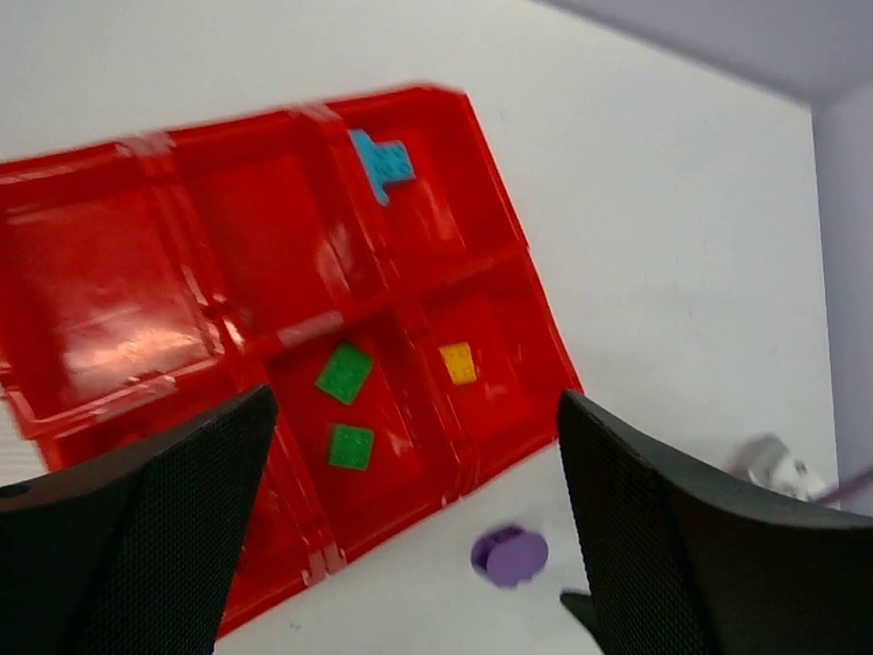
Which way should a virtual pan shift the view, right or left, so that the glossy red plastic tray at pixel [186, 266] drifts toward the centre? Return JSON.
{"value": "left"}
Zoomed in at the bottom of this image and scrolling up, which of the purple lego at pixel [510, 553] or the green brick at pixel [344, 374] comes into view first? Return JSON.
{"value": "the purple lego"}
If we cropped this photo down to only its left half, would the part of the glossy red plastic tray at pixel [186, 266] still be in it? Return JSON.
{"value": "yes"}
Which has less clearance from the photo's bottom edge, the green brick at pixel [344, 374] or the purple lego at pixel [510, 553]? Return JSON.
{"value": "the purple lego"}
Hauling the green brick at pixel [344, 374] over to the purple lego at pixel [510, 553], which side of the green brick at pixel [344, 374] is the trailing side, left or right? Return JSON.
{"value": "left"}
